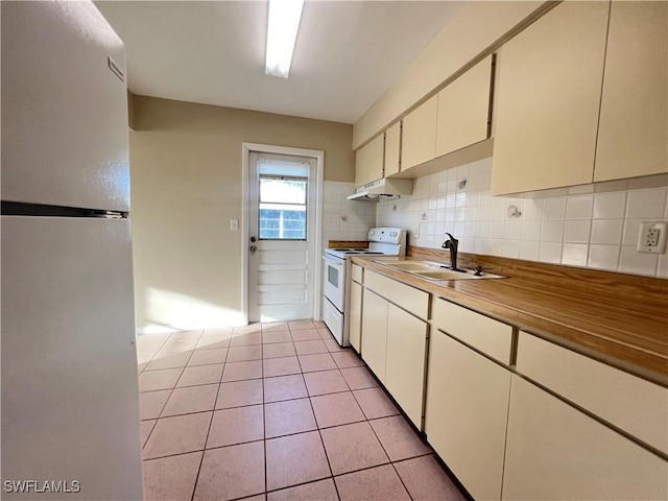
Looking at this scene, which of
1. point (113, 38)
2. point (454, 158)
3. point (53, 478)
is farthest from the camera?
point (454, 158)

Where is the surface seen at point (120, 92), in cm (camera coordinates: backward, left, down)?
(-77, 63, -46)

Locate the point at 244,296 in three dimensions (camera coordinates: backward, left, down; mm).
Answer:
(-2994, 1018, 530)

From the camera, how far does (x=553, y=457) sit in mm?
756

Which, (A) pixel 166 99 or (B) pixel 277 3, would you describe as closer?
(B) pixel 277 3

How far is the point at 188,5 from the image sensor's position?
1.53 metres

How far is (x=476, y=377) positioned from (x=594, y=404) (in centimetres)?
39

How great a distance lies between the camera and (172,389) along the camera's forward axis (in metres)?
1.87

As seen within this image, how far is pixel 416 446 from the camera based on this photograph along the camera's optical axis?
1.42 metres

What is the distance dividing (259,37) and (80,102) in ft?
5.29

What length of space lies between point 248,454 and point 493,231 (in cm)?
190

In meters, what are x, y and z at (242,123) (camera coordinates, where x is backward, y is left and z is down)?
(-2.86, 1.00, -1.38)

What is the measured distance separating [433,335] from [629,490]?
0.72m

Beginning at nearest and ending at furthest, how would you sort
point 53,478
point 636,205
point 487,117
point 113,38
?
point 53,478, point 113,38, point 636,205, point 487,117

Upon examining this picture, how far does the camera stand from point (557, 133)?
3.45 ft

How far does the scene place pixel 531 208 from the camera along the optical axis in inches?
57.5

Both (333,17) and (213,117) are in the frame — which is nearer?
(333,17)

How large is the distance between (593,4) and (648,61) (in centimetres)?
32

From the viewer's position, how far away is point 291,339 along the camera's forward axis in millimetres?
2715

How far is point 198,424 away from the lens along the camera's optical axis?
5.08ft

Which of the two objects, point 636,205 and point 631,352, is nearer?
point 631,352

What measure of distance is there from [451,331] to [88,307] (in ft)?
4.09

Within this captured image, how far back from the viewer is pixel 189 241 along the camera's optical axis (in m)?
2.79
